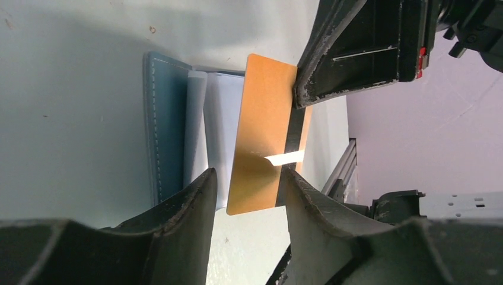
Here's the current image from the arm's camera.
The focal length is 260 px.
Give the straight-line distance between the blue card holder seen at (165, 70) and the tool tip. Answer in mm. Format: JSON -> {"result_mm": 81}
